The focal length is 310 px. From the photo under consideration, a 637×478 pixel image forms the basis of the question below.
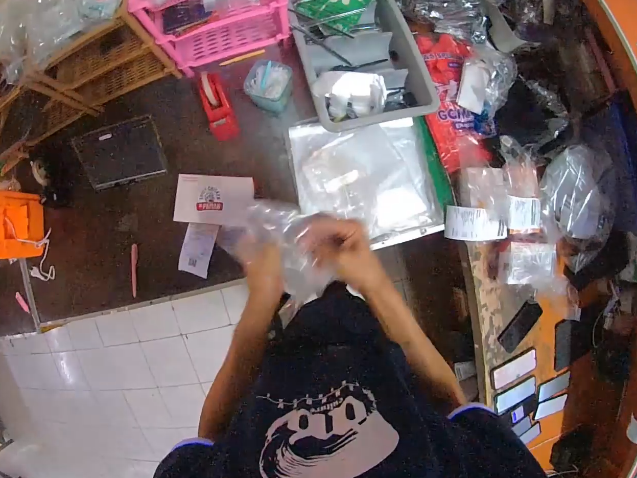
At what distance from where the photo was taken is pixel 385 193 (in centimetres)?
64.9

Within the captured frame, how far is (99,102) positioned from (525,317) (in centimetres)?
138.3

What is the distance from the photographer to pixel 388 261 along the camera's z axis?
1.491 meters

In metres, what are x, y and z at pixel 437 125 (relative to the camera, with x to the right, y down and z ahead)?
(0.298, -0.280, 0.705)

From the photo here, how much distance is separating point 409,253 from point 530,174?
2.910 feet

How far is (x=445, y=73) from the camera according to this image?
0.698m

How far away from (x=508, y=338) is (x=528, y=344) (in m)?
0.094

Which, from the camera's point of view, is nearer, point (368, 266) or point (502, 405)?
point (368, 266)

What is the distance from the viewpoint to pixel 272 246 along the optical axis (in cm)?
41.7

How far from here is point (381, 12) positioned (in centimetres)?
69.0

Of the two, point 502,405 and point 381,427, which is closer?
point 381,427

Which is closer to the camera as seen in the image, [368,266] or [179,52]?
[368,266]

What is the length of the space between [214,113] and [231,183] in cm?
17.7

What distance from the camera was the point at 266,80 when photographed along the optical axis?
0.635 metres

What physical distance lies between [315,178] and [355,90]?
0.750ft

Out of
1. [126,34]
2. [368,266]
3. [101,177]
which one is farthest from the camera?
[101,177]

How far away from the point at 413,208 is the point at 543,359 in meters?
0.693

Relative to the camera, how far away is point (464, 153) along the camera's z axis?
655mm

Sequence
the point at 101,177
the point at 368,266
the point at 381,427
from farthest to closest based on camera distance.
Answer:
the point at 101,177 > the point at 368,266 > the point at 381,427

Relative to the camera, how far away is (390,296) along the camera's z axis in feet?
1.330

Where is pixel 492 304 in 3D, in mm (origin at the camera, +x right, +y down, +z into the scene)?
(482, 184, 763)

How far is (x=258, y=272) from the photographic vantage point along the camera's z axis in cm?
42.3

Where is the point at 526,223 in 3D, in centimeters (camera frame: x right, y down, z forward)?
(52.9, -3.5, 66.8)
